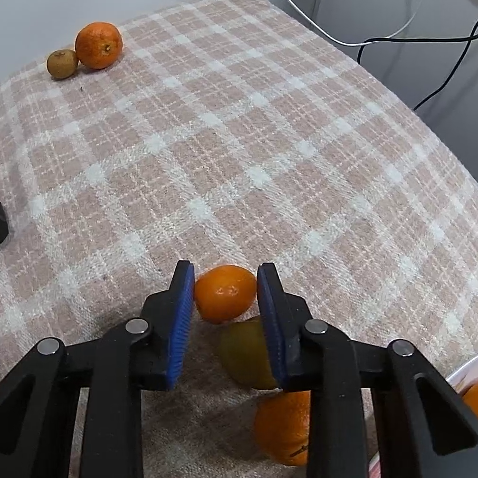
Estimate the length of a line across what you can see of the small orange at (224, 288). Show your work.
True size ≈ 2.4 cm
Edges: (216, 266), (235, 317)
Size in pixels = √((235 - 216)² + (317 - 266)²) = 54 px
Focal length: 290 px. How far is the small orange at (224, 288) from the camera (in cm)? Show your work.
Depth = focal length · true size / size in pixels = 290 · 2.4 / 54 = 12.9 cm
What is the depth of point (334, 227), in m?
0.152
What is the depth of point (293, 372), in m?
0.067
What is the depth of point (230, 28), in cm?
24.1
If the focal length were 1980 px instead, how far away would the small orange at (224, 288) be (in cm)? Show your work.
Depth = focal length · true size / size in pixels = 1980 · 2.4 / 54 = 88.0 cm
